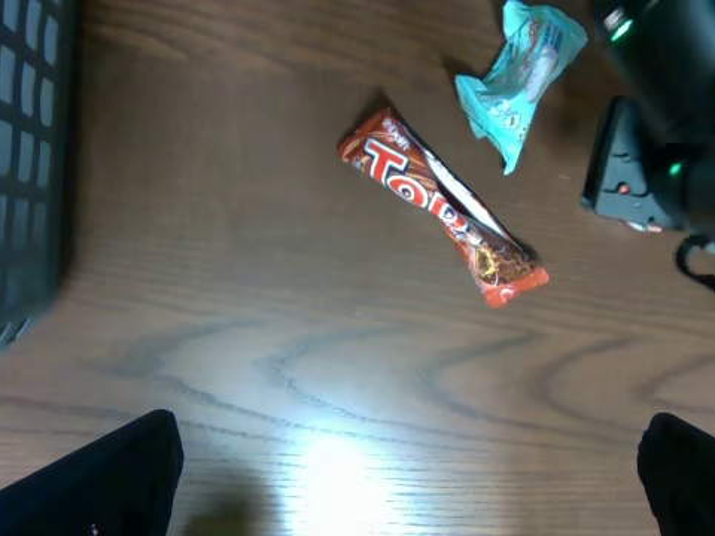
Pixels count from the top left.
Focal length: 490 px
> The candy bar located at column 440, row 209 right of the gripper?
Yep.
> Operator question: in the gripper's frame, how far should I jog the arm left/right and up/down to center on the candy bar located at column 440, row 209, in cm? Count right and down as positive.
2.2, 3.7
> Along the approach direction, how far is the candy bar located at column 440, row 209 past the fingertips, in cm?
24.4
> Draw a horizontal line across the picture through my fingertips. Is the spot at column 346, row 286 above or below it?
Above.
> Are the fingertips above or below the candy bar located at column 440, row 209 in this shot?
Below.
